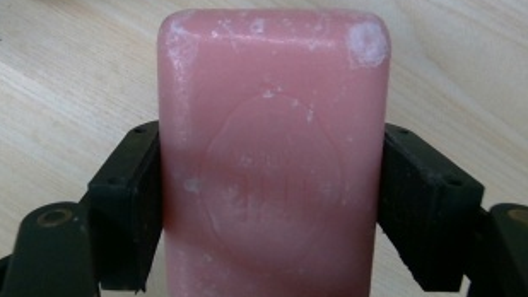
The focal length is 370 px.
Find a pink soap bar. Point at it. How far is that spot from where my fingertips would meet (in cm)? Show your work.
Where the fingertips would meet: pixel (264, 146), depth ≈ 11.2 cm
Pink soap bar: pixel (272, 75), depth ≈ 7.5 cm
Forward = object depth - fingertip depth = 7.5 - 11.2 = -3.7 cm
Right of the fingertips ≈ -0.1 cm
Down from the fingertips ≈ -1.6 cm
Total distance = √(forward² + right² + down²) = √((-3.7)² + (-0.1)² + (-1.6)²) = 4.0 cm
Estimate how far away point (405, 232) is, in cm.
7.8
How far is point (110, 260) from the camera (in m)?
0.072
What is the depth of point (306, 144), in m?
0.077
